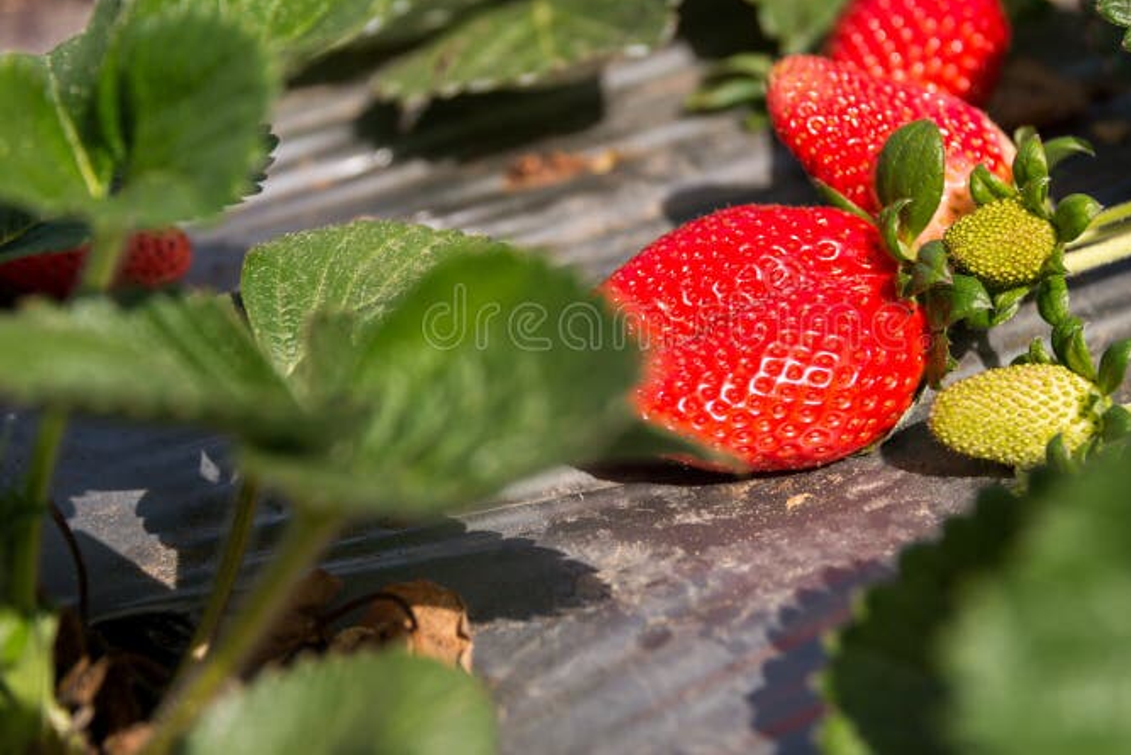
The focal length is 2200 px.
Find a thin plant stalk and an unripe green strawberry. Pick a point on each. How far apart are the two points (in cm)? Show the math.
Thin plant stalk: at (38, 508), depth ≈ 22.7 cm
Unripe green strawberry: at (1016, 413), depth ≈ 26.9 cm
Gap across the image ≈ 10.8 cm
Depth gap = 26.9 − 22.7 = 4.2 cm
Distance = √(gap across the image² + depth gap²) = √(10.8² + 4.2²) = 11.6 cm
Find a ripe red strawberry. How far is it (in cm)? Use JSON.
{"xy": [772, 335], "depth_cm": 27.8}
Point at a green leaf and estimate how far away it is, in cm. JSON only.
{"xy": [463, 389], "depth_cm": 21.1}
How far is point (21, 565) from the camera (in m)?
0.23
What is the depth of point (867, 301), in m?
0.28
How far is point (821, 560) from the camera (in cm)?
26.8
